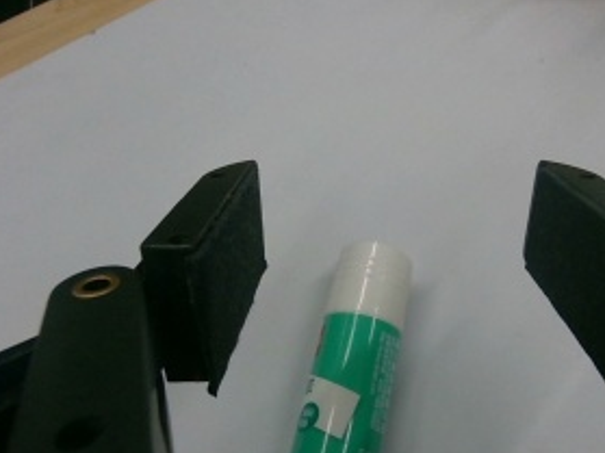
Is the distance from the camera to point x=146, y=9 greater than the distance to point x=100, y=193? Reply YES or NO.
YES
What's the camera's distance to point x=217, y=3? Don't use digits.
thirty centimetres
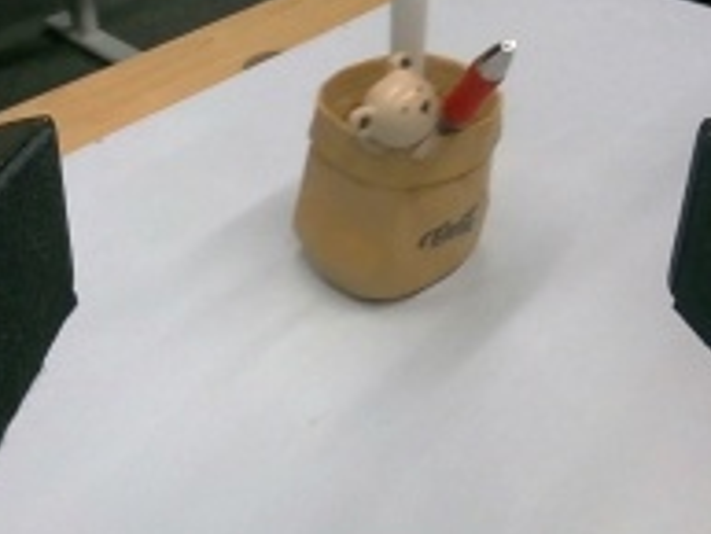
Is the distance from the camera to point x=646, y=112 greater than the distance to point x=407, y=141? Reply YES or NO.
YES
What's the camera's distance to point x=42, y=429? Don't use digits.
twenty-nine centimetres
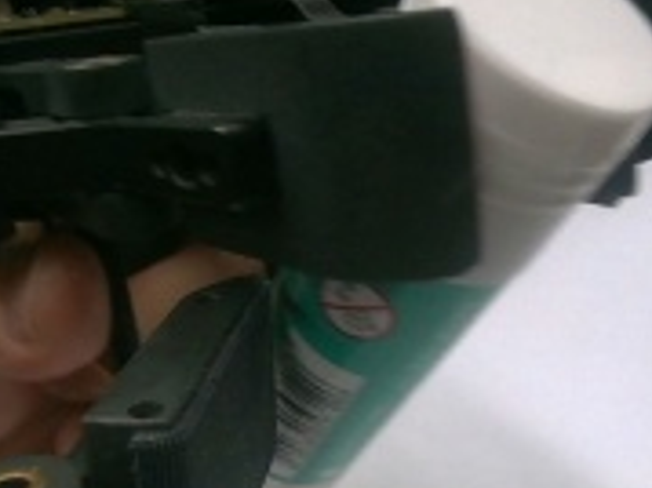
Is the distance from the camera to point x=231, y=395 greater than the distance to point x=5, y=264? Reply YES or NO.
NO
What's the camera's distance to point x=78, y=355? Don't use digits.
thirteen centimetres
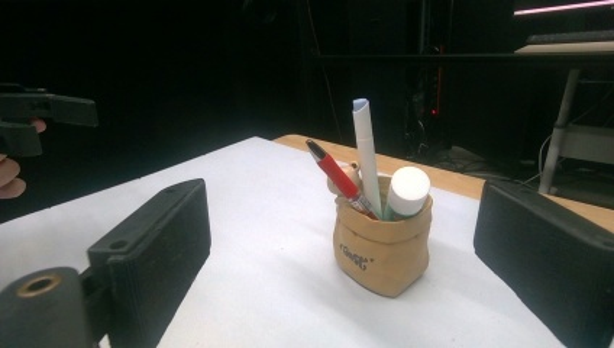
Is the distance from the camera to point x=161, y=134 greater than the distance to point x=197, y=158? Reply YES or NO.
YES
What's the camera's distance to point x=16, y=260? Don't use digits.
thirty-five centimetres
